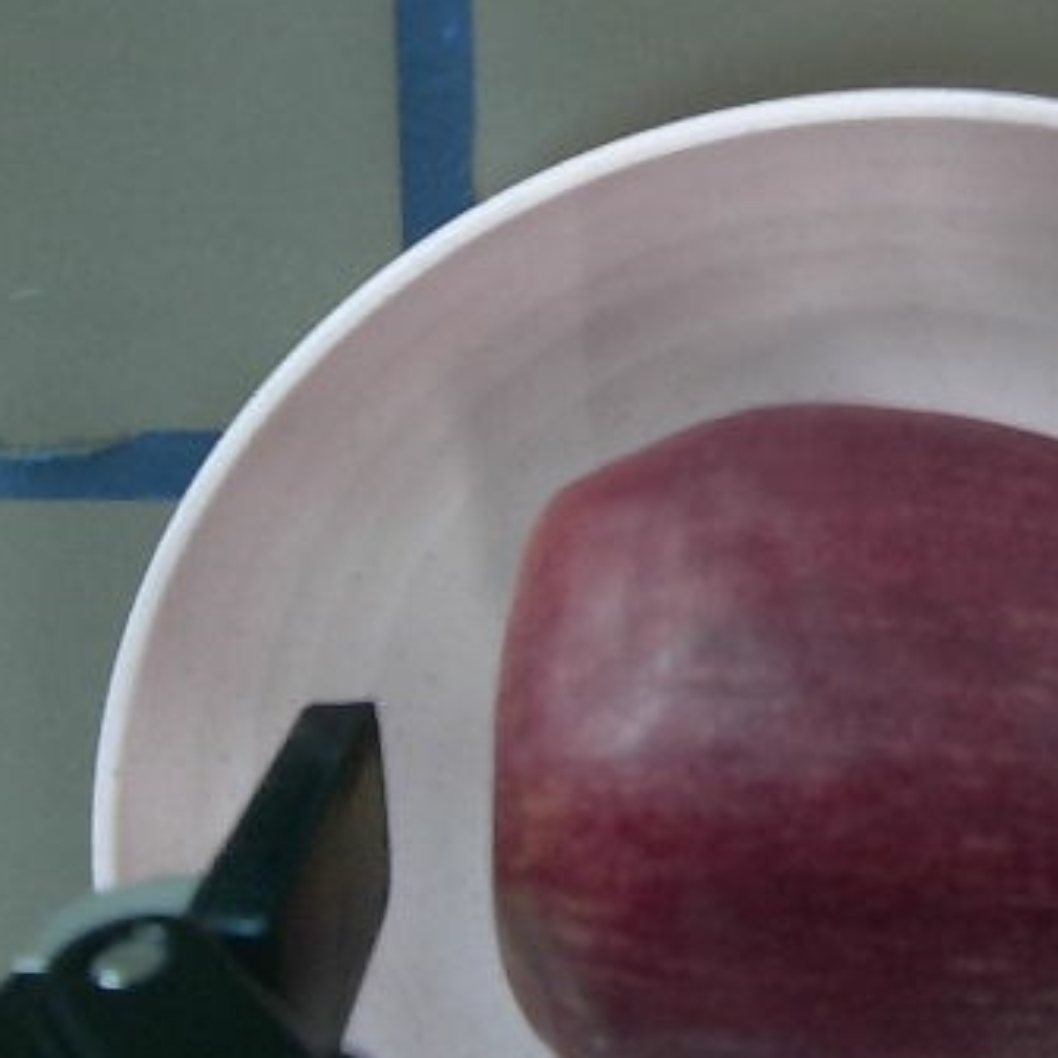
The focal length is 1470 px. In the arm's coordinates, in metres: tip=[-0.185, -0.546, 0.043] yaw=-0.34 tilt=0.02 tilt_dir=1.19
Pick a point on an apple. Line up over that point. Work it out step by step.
Apple: pixel (867, 769)
Where the gripper would land: (821, 742)
Offset right in the image ≈ 0.001 m
Offset up in the image ≈ 0.014 m
Image right, in the arm's axes = (cos(yaw), sin(yaw)) = (cos(-0.34), sin(-0.34)) = (0.943, -0.333)
Image up, in the arm's axes = (-sin(yaw), cos(yaw)) = (0.333, 0.943)
Move = offset right × image right + offset up × image up = 0.001 × (0.943, -0.333) + 0.014 × (0.333, 0.943) = (0.006, 0.013) m
New position = tip + move = (-0.185, -0.546) + (0.006, 0.013) = (-0.179, -0.533) m
Length of the move = √(0.006² + 0.013²) = 0.014 m
Lined up to begin with (within 0.02 m)? 0.014 < 0.02, so yes
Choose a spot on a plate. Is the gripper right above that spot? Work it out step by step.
Plate: pixel (943, 237)
Where the gripper would land: (821, 742)
Offset right in the image ≈ 0.015 m
Offset up in the image ≈ 0.052 m
Image right, in the arm's axes = (cos(yaw), sin(yaw)) = (cos(-0.34), sin(-0.34)) = (0.943, -0.333)
Image up, in the arm's axes = (-sin(yaw), cos(yaw)) = (0.333, 0.943)
Move = offset right × image right + offset up × image up = 0.015 × (0.943, -0.333) + 0.052 × (0.333, 0.943) = (0.031, 0.044) m
New position = tip + move = (-0.185, -0.546) + (0.031, 0.044) = (-0.154, -0.502) m
Length of the move = √(0.031² + 0.044²) = 0.054 m
Lined up (within 0.02 m)? 0.054 ≥ 0.02, so no
